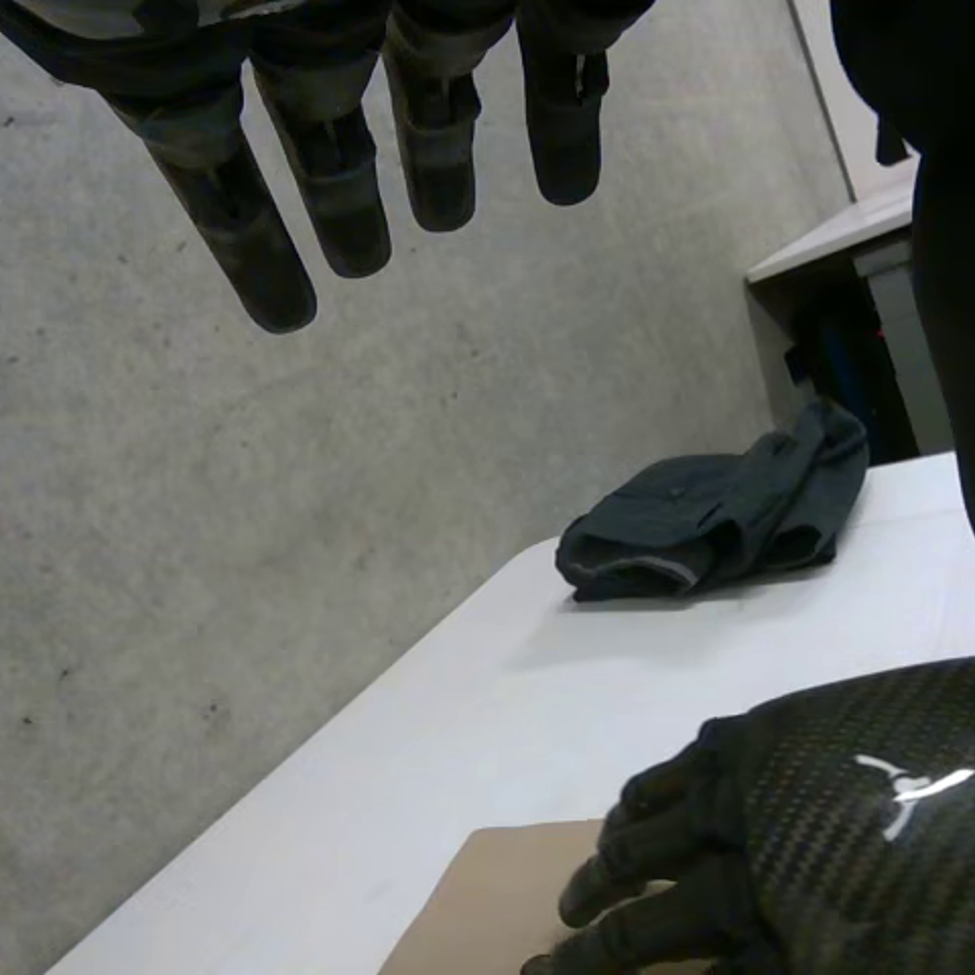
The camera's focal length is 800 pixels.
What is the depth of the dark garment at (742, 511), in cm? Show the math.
Actual span ≈ 27.1 cm
Endpoints: (566, 580), (866, 464)
Apparent span = √((866 - 566)² + (580 - 464)²) = 322 px
Distance from the camera = focal length × actual span / apparent span = 800 × 27.1 / 322 = 67.3 cm
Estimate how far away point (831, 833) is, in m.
0.193
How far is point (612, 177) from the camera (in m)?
1.365
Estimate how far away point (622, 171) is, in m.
1.402
